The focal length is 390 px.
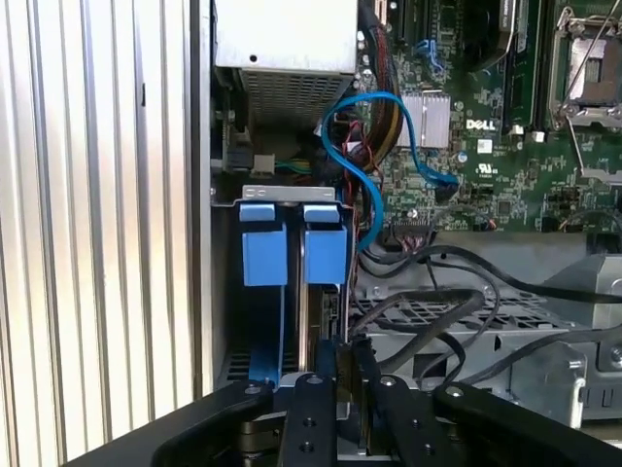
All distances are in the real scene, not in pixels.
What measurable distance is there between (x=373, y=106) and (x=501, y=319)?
186mm

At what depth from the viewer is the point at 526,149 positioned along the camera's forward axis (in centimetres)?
33.6

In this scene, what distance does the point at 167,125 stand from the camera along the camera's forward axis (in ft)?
1.052

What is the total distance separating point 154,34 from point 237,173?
0.185 m

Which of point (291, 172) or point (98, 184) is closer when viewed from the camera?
point (291, 172)

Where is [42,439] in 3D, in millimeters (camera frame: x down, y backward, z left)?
(175, -332, 234)

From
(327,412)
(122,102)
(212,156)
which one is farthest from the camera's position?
(122,102)

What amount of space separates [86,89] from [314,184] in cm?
20.7

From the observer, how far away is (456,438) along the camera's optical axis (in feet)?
0.298

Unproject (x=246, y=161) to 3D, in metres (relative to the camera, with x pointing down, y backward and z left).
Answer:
(-0.039, -0.195, 0.032)

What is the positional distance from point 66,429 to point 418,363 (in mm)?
308

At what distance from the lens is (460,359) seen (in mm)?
260

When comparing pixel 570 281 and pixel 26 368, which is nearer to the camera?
pixel 570 281

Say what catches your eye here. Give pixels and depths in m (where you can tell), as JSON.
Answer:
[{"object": "power-supply box", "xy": [282, 39], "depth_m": 0.166}, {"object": "motherboard", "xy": [505, 146], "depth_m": 0.333}, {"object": "blue cable", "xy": [358, 170]}, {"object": "perforated cage", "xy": [515, 316], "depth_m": 0.299}, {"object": "disk", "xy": [326, 258], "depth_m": 0.188}]

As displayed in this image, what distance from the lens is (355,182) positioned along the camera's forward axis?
0.245 m

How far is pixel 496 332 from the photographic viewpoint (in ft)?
0.875

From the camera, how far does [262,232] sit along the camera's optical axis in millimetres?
184

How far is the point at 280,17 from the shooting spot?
16.5 centimetres
